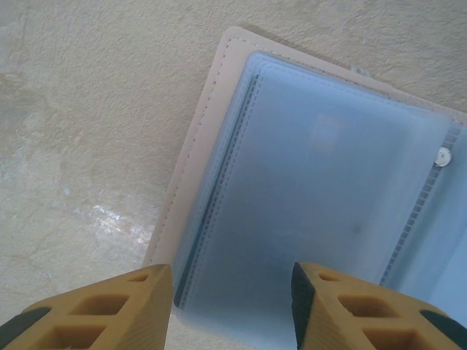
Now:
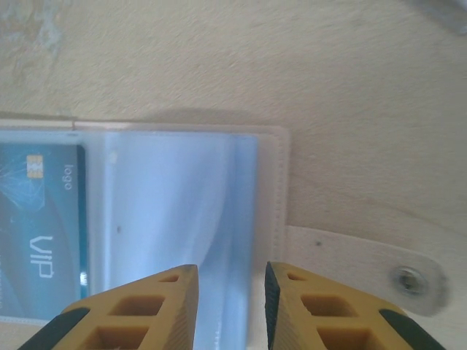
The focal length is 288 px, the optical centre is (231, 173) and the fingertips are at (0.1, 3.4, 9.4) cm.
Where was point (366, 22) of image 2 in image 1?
out of view
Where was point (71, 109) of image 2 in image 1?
[378, 72]
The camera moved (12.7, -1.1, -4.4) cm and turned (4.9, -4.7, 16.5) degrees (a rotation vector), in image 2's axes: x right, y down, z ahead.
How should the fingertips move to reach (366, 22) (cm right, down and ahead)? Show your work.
Same point in image 1: out of view, so can't triangulate
Depth: about 11.2 cm
Right of the camera = (x - centre x) * depth / focal length = (366 - 231) * 11.2 / 288 = 5.2 cm
Down from the camera = (y - centre y) * depth / focal length = (22 - 173) * 11.2 / 288 = -5.9 cm
Offset = (right, down, depth) - fingertips = (5.2, -5.9, 11.2) - (0.1, 3.4, 9.4) = (5.1, -9.3, 1.8) cm
Would the fingertips close on that exact spot? no
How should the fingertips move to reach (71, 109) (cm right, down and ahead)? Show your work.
Same point in image 1: (378, 72)
Lens distortion: small
With the camera's turn undone = (378, 72) rotated by (-4.9, 4.7, -16.5) degrees = (371, 54)
Shift in x = 371 - 71 = 300 px
Pixels from centre = 371 - 231 = 140 px
Depth = (focal length * move right - pixels from centre * move ahead) / shift = (288 * 12.7 - 140 * (-4.4)) / 300 = (3657.6 - (-616)) / 300 = 4273.6 / 300 = 14.2 cm
Right of the camera = (x - centre x) * depth / focal length = (71 - 231) * 14.2 / 288 = -7.9 cm
Down from the camera = (y - centre y) * depth / focal length = (109 - 173) * 14.2 / 288 = -3.2 cm
Offset = (right, down, depth) - fingertips = (-7.9, -3.2, 14.2) - (0.1, 3.4, 9.4) = (-8.0, -6.6, 4.8) cm
Would the fingertips close on that exact spot? no
